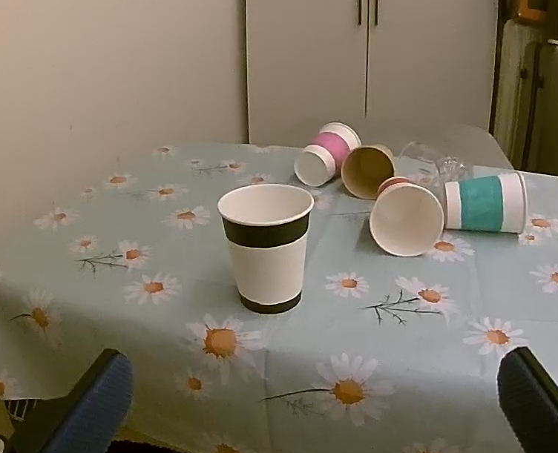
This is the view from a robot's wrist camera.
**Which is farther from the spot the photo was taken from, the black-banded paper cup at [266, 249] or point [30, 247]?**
Point [30, 247] is further.

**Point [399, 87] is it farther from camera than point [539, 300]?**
Yes

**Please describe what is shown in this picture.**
A paper cup with black bands stands upright on a table with a floral covering, while several other cups lie on their sides behind it and two dark gripper fingers appear at the lower edges.

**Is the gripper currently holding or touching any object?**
No, the gripper is not holding or touching anything.

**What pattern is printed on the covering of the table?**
White daisies with orange centres

